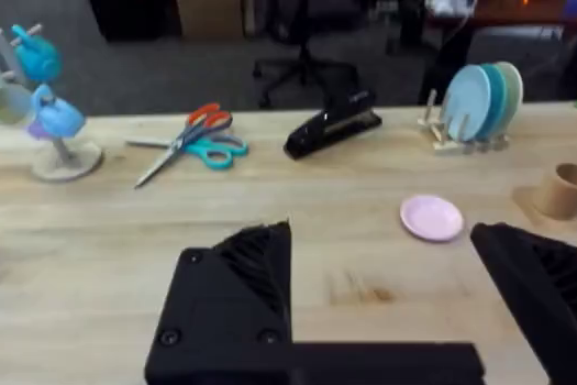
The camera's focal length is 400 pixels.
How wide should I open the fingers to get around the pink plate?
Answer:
82 millimetres
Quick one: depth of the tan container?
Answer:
507 millimetres
